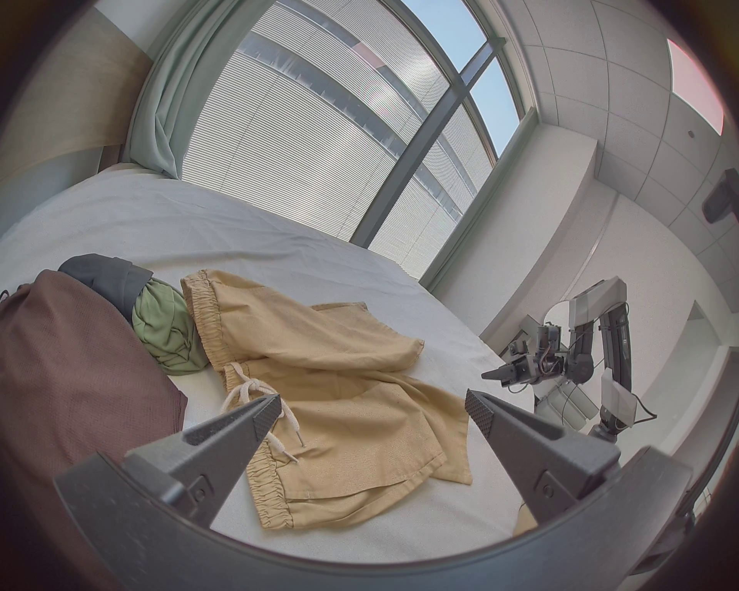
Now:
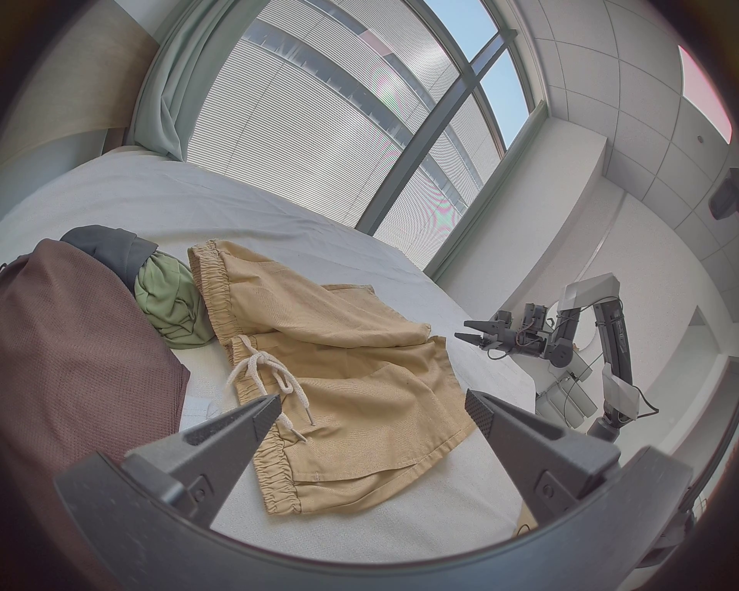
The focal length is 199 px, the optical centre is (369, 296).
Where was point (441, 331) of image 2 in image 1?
[435, 344]
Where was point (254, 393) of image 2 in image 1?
hidden
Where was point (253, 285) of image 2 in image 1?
[242, 313]
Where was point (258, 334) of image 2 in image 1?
[250, 361]
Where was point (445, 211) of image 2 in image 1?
[440, 219]
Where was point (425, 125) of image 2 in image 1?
[418, 135]
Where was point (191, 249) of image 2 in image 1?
[183, 280]
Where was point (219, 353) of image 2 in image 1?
[214, 379]
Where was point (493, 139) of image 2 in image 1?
[484, 147]
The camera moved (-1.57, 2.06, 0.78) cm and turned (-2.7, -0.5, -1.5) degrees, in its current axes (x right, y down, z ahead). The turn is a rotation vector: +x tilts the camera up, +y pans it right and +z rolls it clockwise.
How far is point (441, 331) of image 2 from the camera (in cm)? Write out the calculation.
Same point in image 1: (435, 344)
Lens distortion: small
Without the rotation = (435, 344) rotated by (2.7, 0.5, 1.5) degrees = (435, 336)
Parallax in x = 435 − 441 = -6 px, too small to triangulate
Depth ≈ 65.9 cm
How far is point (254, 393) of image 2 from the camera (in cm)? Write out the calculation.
Same point in image 1: hidden, so can't triangulate
Depth ≈ 17.4 cm
